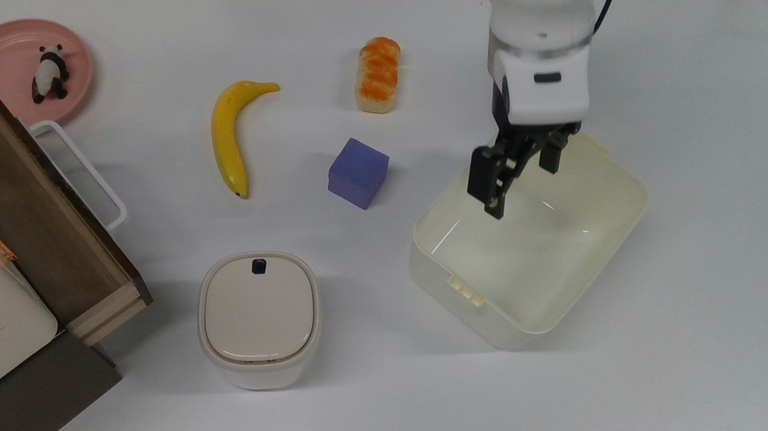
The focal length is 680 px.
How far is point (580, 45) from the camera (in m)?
0.567
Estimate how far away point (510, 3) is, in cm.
54.7
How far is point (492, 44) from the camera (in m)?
0.596
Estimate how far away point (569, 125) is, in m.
0.721
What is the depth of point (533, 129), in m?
0.635
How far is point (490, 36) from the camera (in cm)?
59.7
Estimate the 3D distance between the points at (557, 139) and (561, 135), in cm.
0.8
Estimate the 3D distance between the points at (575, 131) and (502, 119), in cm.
12.8
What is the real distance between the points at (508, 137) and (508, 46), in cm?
10.7
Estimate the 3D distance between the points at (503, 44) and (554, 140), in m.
0.160
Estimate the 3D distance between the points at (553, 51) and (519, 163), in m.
0.143
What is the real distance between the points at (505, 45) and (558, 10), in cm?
5.5
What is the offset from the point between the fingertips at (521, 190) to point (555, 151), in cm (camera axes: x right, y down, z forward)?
3.3, -4.3, -1.3
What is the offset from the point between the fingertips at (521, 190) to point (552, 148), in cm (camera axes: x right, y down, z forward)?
3.1, -4.6, -1.2
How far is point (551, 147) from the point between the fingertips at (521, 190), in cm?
5.7
